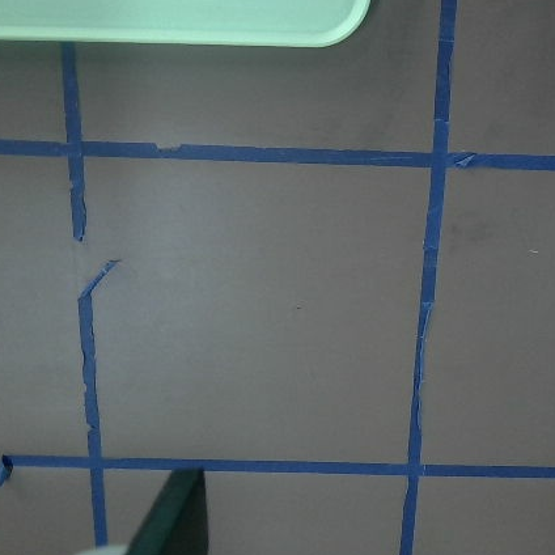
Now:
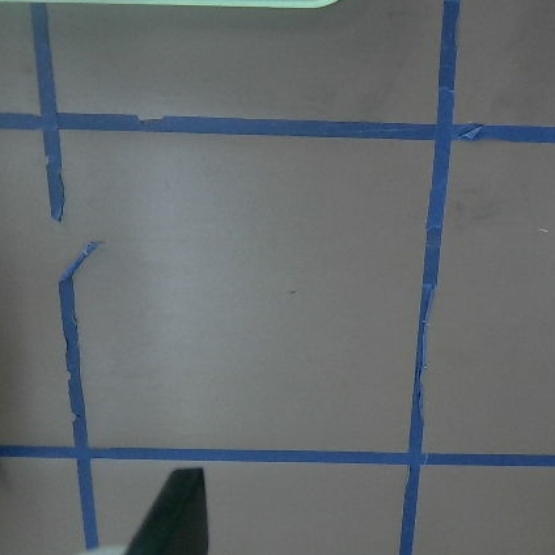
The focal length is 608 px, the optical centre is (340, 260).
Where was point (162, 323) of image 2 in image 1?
[175, 338]
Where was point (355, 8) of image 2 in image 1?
[357, 47]
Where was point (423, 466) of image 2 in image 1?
[422, 477]
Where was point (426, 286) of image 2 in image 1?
[423, 303]
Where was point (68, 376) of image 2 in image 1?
[84, 388]
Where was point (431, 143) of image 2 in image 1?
[427, 170]
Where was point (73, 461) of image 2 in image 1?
[87, 471]
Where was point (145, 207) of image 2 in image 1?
[161, 229]
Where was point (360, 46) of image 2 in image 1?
[362, 81]
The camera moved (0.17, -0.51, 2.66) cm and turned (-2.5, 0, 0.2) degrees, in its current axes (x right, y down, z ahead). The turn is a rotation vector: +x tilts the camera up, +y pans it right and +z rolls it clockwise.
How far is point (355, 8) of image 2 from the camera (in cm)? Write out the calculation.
Match in image 1: (357, 47)
Lens distortion: small
With the camera's turn undone = (357, 47) rotated by (2.5, 0, -0.2) degrees = (356, 17)
Parallax in y = 17 - 8 = 9 px, too small to triangulate
Estimated depth ≈ 35.7 cm
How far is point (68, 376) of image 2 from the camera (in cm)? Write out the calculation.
Match in image 1: (84, 388)
Lens distortion: small
With the camera's turn undone = (84, 388) rotated by (2.5, 0, -0.2) degrees = (86, 361)
Parallax in x = 86 - 68 = 18 px
Pixels from centre = 86 - 340 = -254 px
Depth = (focal length * move right - pixels from centre * move ahead) / parallax = (608 * 0.17 - (-254) * 2.66) / 18 = (103.36 - (-675.64)) / 18 = 779 / 18 = 43.3 cm
